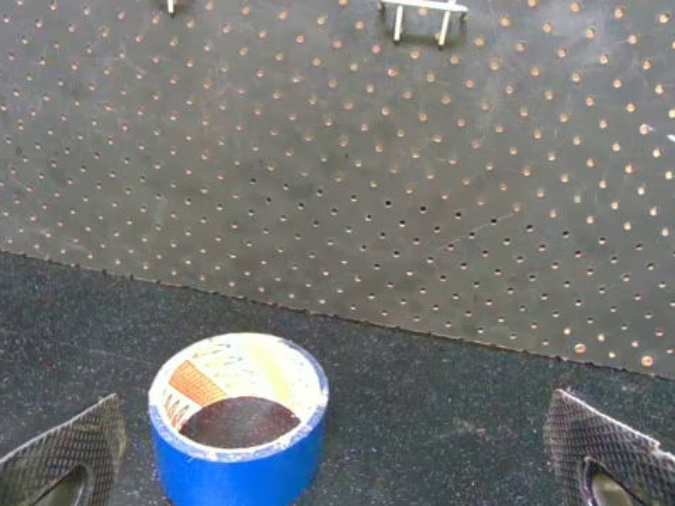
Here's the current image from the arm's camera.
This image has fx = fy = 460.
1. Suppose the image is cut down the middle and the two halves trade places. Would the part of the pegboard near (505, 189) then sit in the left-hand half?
yes
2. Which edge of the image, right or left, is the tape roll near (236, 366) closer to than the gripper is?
left
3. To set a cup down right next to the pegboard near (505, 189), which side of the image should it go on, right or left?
right
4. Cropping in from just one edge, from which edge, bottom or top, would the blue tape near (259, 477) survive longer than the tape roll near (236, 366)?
top
